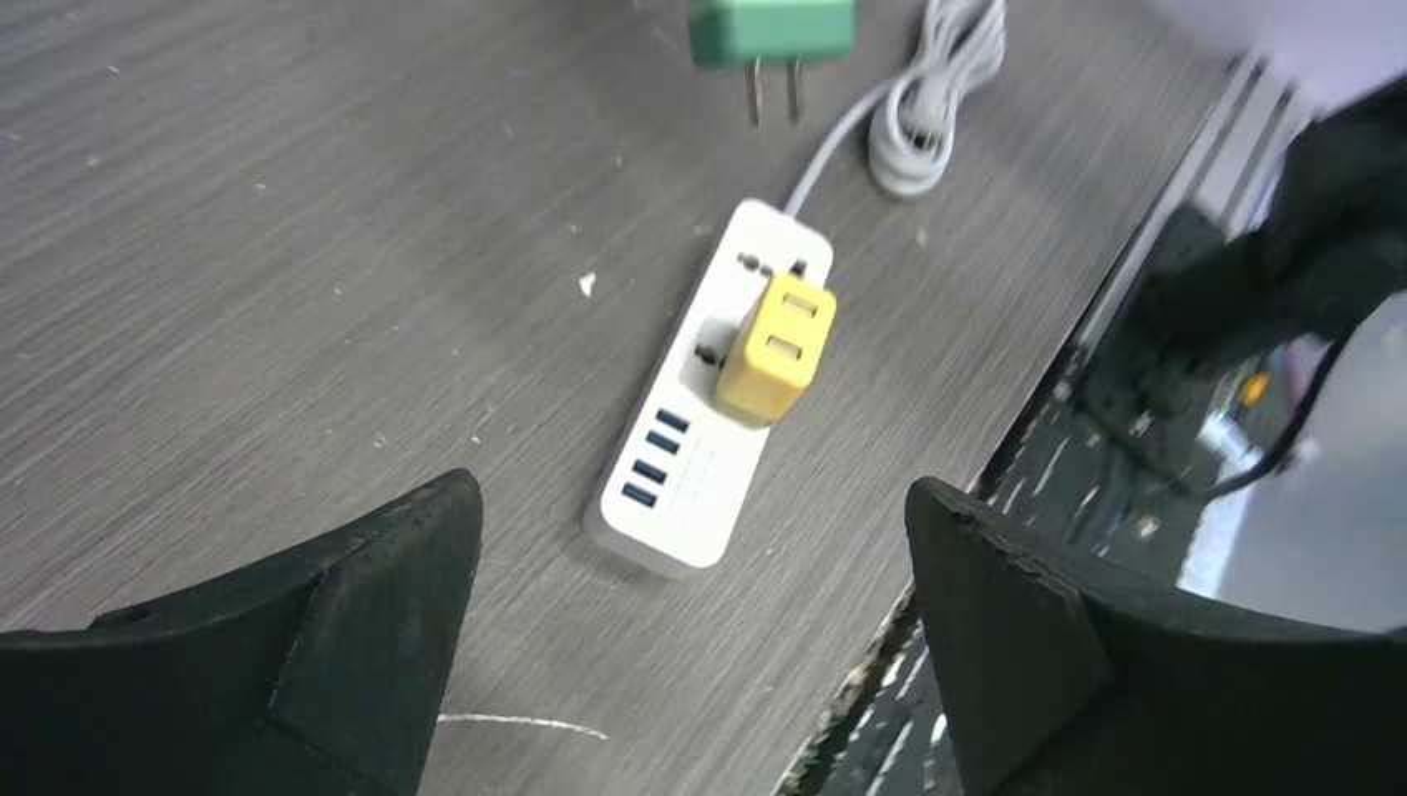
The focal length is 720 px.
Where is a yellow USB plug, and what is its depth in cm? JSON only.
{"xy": [774, 357], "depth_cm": 23.5}
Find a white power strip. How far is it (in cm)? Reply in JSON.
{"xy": [666, 504], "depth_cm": 25.5}
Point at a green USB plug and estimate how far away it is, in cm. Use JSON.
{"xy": [749, 33], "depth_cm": 18.1}
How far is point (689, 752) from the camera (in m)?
0.260
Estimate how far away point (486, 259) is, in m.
0.297
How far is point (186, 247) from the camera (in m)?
0.260
